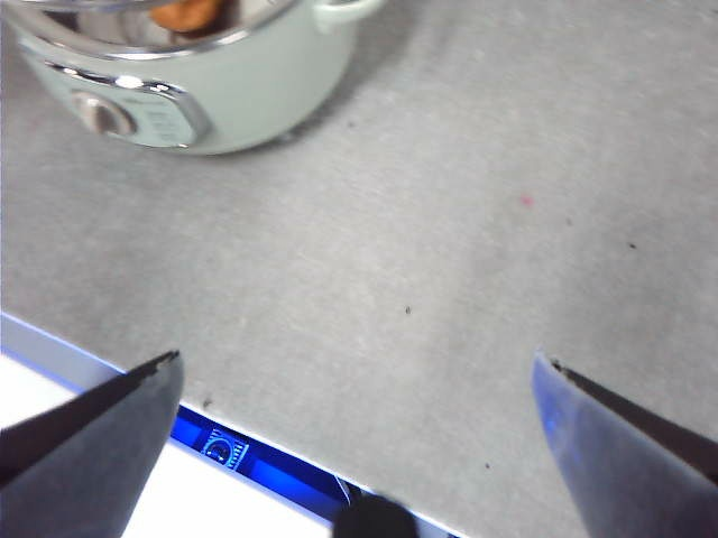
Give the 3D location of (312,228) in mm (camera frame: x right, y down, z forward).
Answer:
(-45, -32, 409)

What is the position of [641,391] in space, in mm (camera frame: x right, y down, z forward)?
(203, 93, 379)

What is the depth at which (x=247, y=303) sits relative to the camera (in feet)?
1.29

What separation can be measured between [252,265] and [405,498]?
207mm

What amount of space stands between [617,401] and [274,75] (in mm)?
302

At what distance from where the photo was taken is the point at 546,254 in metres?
0.41

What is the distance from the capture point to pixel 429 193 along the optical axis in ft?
1.37

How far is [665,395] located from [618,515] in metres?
0.33

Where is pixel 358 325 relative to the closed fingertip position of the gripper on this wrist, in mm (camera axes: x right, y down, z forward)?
(-7, 19, 256)

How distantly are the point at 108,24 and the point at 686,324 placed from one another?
0.47m

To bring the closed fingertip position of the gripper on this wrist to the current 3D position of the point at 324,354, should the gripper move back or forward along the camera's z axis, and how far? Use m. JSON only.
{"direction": "forward", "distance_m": 0.250}

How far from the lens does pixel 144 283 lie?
39.5 cm

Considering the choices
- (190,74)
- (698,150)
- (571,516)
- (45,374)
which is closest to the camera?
(190,74)

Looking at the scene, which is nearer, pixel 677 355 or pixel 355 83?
pixel 677 355

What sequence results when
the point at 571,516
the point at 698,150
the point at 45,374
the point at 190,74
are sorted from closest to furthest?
the point at 190,74 < the point at 571,516 < the point at 45,374 < the point at 698,150

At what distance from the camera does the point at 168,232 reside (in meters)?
0.41

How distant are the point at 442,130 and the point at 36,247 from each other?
1.121 ft

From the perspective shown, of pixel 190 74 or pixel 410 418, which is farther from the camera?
pixel 410 418

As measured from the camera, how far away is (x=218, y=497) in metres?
0.36

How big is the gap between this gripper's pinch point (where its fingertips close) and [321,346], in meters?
0.26

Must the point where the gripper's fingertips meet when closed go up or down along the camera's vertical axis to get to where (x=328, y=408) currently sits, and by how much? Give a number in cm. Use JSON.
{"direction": "down", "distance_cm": 7.9}

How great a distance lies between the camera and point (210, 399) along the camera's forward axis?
1.225ft

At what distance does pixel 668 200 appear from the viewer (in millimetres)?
417

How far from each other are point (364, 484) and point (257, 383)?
0.347 feet

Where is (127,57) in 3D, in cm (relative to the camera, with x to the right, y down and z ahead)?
(-13.4, -11.7, 28.4)

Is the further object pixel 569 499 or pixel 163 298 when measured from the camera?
pixel 163 298

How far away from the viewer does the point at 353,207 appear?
1.357 ft
